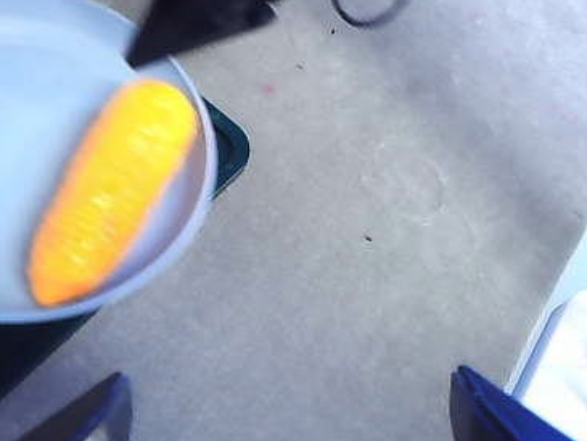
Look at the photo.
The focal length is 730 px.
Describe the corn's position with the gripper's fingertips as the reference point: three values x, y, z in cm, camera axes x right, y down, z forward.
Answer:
[-9.2, -6.6, 28.7]
